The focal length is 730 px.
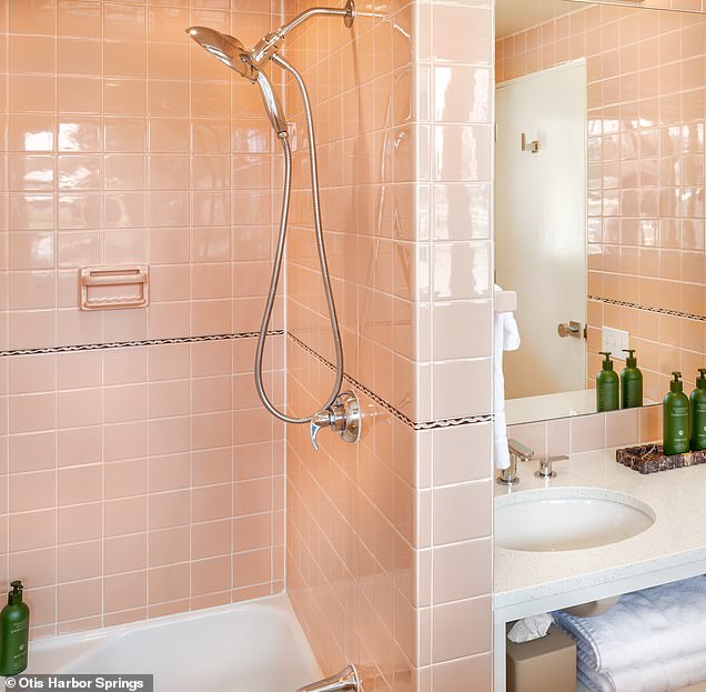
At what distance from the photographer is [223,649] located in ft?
7.29

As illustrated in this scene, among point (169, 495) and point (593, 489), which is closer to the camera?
point (593, 489)

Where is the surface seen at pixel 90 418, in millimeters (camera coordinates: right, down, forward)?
(-758, 208, 2105)

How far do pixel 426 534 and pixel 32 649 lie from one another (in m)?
1.40

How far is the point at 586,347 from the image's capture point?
2043mm

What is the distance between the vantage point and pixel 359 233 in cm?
153

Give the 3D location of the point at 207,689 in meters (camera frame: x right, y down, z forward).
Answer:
(-0.43, 1.01, 2.14)

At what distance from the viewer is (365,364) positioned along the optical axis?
1.53 m

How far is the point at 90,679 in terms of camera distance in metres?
2.06

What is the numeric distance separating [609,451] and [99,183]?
1620 mm

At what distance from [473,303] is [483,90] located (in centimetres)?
37

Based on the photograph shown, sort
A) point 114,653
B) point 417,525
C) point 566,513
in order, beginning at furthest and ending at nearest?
1. point 114,653
2. point 566,513
3. point 417,525

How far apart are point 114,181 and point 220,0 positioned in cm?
60

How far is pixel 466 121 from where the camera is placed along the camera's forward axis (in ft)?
4.13

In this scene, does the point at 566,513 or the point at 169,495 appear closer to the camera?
the point at 566,513

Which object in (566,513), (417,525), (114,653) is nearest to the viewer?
(417,525)

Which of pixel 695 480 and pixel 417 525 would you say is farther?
pixel 695 480

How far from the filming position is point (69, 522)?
83.2 inches

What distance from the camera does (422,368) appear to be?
1.28 m

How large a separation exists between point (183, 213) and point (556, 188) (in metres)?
1.05

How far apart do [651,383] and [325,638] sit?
1160 mm

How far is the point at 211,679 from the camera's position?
2.15m

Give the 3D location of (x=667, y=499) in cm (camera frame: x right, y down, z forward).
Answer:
(75, 37, 174)
